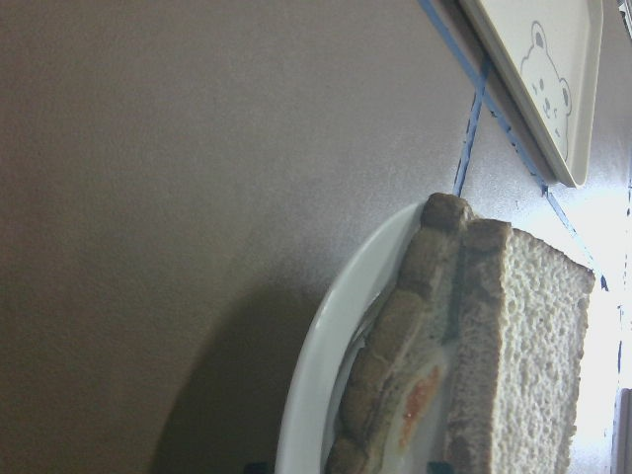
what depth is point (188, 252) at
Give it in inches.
approx. 5.6in
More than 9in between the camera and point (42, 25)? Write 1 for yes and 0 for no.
0
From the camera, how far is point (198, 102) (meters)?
approx. 0.149m
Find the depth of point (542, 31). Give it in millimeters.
approx. 383mm
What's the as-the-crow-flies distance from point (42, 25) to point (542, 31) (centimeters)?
approx. 39.1cm
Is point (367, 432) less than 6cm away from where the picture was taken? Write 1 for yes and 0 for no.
0
